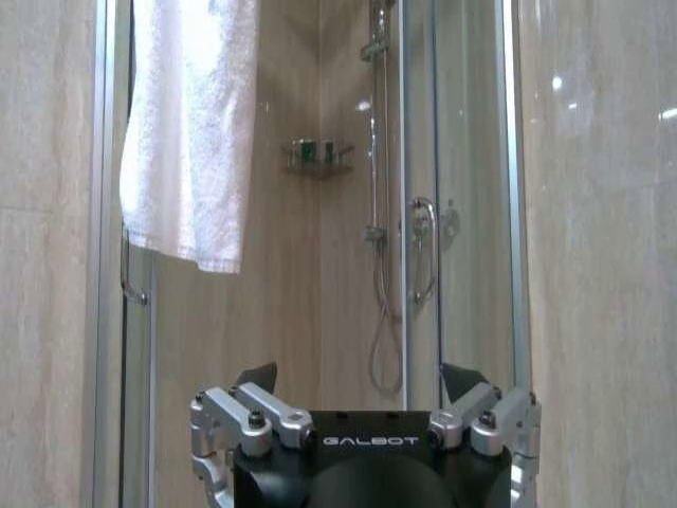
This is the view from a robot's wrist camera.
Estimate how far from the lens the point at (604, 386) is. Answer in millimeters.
about 782 millimeters
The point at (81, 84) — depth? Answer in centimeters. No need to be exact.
about 101 centimeters
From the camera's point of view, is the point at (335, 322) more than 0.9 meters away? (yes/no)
yes
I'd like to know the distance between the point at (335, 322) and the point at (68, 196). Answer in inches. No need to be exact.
about 38 inches
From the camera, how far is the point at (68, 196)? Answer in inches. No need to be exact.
about 38 inches
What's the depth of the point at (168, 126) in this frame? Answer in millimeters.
about 608 millimeters
